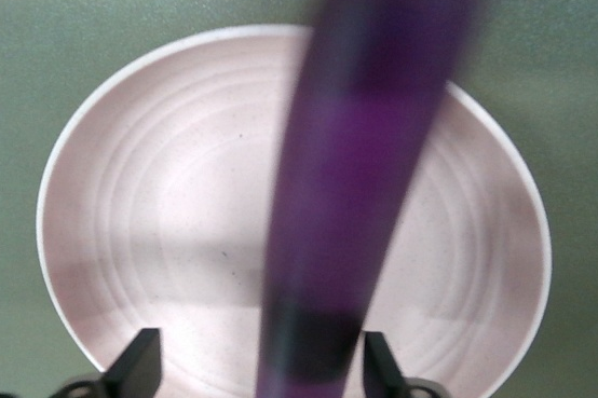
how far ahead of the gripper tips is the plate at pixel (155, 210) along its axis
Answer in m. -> Around 0.022 meters forward.
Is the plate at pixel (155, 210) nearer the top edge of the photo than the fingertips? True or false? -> True.
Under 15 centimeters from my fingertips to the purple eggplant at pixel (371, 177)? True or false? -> True.
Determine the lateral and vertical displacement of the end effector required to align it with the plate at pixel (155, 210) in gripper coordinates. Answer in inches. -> Shift 1.9 inches to the left and 2.3 inches up.
